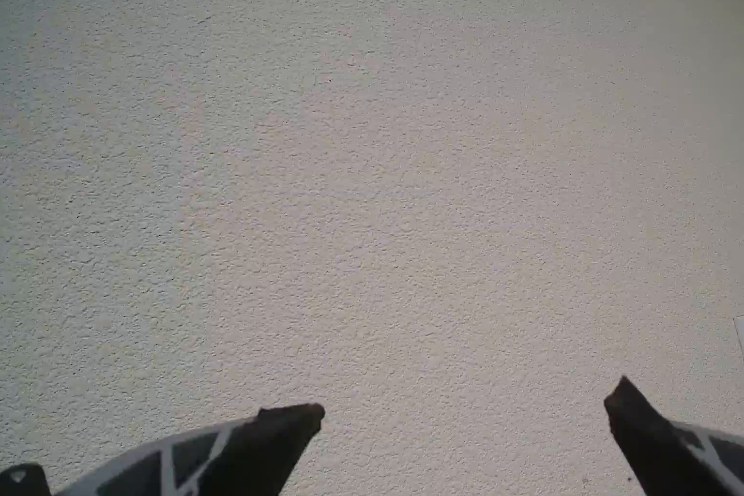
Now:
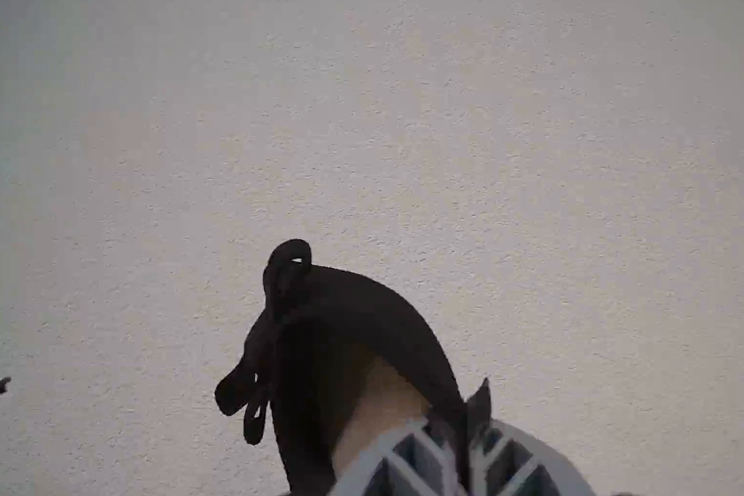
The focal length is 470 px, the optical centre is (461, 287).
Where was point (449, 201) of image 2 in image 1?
[158, 161]
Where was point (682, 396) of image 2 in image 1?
[432, 460]
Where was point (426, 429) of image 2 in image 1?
on the gripper
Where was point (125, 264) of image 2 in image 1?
out of view
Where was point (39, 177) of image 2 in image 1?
out of view
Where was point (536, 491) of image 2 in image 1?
on the gripper
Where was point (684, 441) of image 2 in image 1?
out of view
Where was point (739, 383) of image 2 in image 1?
[506, 448]
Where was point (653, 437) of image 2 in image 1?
out of view
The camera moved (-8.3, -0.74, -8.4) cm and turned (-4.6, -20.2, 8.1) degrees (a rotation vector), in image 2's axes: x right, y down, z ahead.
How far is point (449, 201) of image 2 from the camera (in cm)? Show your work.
Match in image 1: (158, 161)
Lens distortion: too large to triangulate
Depth ≈ 39.9 cm
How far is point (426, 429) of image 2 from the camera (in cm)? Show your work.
Match in image 1: it moves with the camera, so can't triangulate
Depth ≈ 10.8 cm
